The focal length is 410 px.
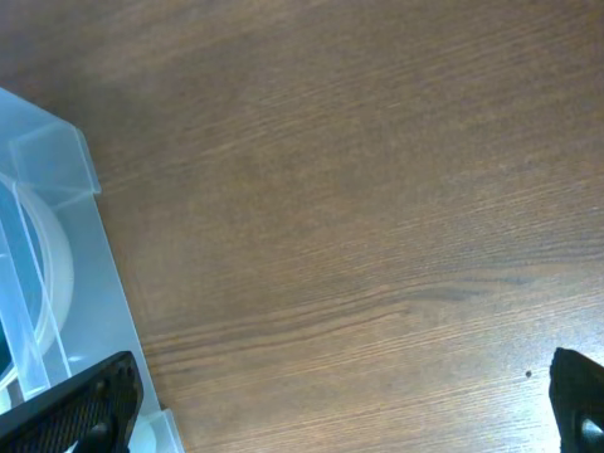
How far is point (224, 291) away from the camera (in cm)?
36.4

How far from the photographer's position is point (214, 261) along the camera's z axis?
36.7 centimetres

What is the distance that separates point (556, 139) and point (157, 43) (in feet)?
1.174

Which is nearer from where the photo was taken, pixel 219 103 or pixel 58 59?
pixel 219 103

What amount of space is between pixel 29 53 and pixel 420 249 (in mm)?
413

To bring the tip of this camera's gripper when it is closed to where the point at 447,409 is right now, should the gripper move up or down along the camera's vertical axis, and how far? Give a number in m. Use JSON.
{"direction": "down", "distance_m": 0.114}

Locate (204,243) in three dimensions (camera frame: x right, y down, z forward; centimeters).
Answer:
(-8.5, 1.5, 36.9)

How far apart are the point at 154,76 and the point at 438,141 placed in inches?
10.34

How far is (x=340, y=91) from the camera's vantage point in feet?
1.141

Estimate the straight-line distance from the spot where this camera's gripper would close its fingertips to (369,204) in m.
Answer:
0.255

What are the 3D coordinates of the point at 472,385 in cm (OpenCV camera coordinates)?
(13.8, 12.8, 31.8)

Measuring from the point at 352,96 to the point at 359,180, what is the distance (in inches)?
2.86

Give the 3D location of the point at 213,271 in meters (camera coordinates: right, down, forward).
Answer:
(-0.077, 0.039, 0.367)

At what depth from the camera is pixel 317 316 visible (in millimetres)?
346

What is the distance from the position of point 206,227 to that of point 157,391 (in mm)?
154

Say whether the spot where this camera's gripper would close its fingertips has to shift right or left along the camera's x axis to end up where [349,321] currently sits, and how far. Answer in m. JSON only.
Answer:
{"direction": "right", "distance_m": 0.032}

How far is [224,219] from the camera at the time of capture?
0.366m

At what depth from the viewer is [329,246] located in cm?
34.5

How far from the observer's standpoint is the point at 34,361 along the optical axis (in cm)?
25.7

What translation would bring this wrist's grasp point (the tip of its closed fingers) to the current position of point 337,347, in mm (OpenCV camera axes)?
(23, 67, 247)

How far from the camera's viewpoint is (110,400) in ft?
0.289

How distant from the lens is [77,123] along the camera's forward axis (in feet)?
1.310

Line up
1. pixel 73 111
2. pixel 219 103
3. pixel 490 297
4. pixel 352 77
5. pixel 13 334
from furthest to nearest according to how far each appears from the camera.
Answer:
pixel 73 111 → pixel 219 103 → pixel 352 77 → pixel 490 297 → pixel 13 334

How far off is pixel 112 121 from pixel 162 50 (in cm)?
8.0

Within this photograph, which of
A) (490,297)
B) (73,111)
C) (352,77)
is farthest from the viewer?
(73,111)

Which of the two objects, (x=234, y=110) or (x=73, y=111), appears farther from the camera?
(x=73, y=111)

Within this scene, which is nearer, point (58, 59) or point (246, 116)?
point (246, 116)
